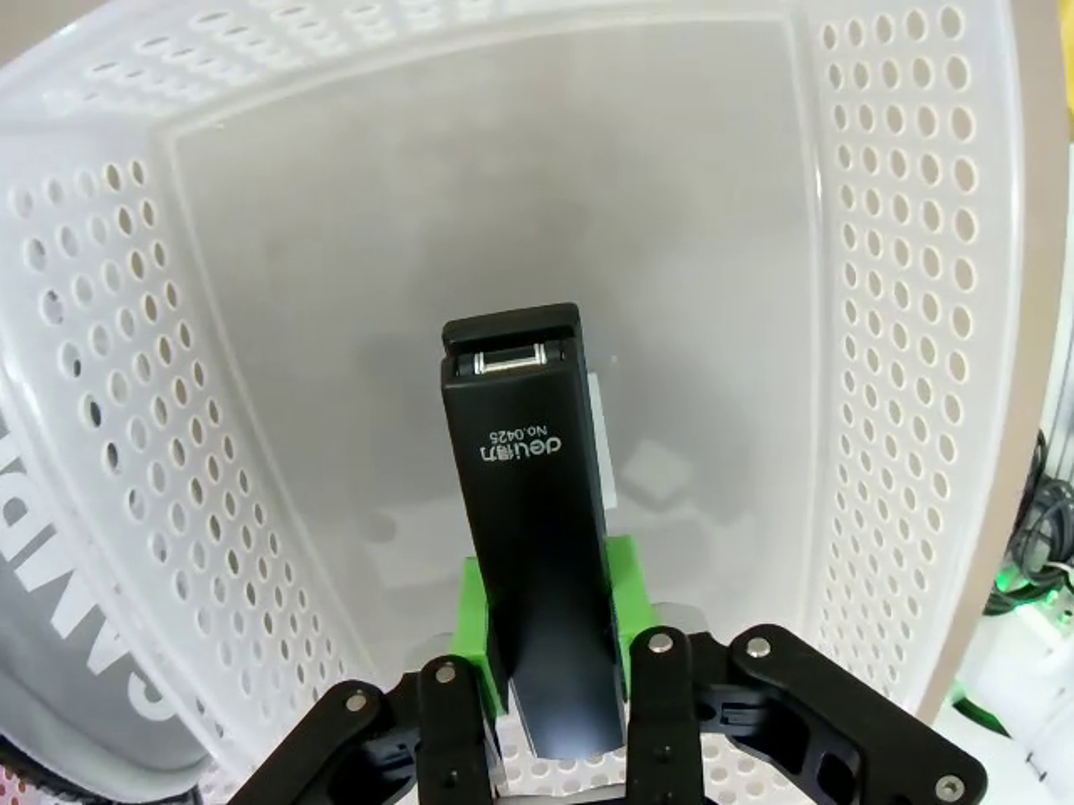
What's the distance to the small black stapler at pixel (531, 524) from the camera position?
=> I'd say 120 millimeters.
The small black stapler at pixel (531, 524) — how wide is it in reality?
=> Something like 27 millimeters.
